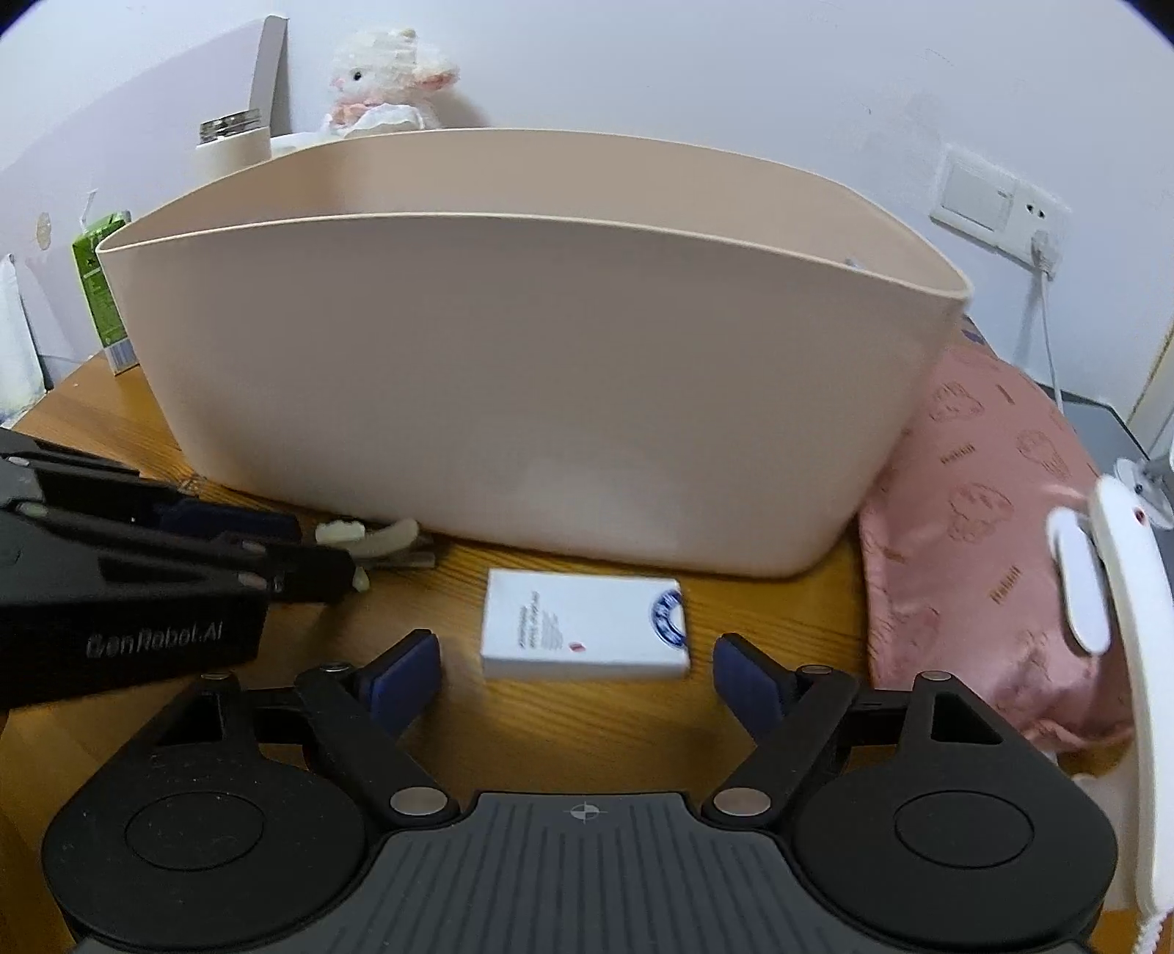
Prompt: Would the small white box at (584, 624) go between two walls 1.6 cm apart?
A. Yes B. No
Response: B

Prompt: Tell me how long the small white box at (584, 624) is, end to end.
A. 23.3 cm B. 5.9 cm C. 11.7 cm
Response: B

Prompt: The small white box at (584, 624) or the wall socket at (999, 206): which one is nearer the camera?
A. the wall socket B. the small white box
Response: B

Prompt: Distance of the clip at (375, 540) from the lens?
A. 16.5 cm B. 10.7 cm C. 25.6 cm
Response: A

